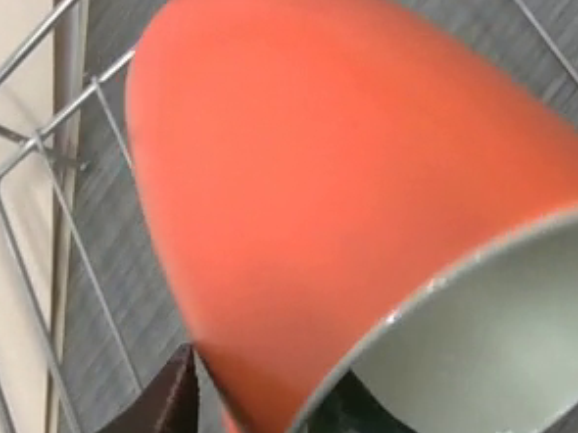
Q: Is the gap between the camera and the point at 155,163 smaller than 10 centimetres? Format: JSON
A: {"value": false}
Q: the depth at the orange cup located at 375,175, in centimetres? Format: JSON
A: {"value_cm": 11.2}
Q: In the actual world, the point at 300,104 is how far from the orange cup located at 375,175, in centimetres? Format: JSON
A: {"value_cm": 2.0}
